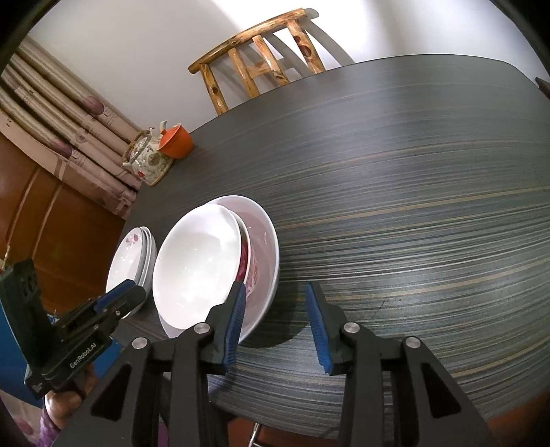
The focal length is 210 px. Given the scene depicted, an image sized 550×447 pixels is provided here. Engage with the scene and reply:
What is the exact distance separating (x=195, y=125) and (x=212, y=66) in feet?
0.99

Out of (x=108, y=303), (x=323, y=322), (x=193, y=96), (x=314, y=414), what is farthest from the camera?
(x=193, y=96)

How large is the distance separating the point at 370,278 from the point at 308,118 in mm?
260

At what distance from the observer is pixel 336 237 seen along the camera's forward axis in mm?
193

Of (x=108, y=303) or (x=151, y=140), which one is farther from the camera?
(x=151, y=140)

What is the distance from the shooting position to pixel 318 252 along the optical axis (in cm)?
19.5

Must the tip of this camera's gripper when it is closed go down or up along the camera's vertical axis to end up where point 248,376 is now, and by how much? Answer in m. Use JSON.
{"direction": "down", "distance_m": 0.100}

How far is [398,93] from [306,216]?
251 mm

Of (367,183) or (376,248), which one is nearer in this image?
(376,248)

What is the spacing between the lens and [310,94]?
0.33m

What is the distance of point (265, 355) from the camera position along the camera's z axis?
17.3 centimetres

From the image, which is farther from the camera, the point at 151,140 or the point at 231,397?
the point at 151,140

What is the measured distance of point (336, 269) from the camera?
180 millimetres

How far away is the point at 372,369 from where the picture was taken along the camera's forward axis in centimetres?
5.3

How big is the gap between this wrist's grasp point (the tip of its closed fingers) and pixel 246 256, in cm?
3.2

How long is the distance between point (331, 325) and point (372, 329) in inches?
3.46

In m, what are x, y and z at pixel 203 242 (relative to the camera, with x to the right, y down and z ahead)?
(-0.062, 0.008, 0.181)

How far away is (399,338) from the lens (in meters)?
0.13

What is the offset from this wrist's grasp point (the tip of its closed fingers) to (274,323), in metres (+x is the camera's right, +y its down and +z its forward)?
(-0.001, 0.046, 0.056)

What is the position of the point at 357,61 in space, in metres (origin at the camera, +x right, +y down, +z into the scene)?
(0.243, -0.505, 0.433)

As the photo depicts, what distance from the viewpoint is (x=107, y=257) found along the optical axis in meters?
0.84

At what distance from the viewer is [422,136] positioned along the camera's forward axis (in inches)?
7.30

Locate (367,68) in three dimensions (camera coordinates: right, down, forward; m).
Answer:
(0.185, -0.330, 0.297)

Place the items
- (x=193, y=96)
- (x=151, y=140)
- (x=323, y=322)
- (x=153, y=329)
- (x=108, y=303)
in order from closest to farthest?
(x=323, y=322), (x=108, y=303), (x=153, y=329), (x=151, y=140), (x=193, y=96)

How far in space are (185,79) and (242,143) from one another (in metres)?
0.51

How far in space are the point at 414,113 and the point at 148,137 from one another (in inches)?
23.09

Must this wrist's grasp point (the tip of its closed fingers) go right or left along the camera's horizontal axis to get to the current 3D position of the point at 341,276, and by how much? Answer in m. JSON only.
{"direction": "right", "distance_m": 0.056}
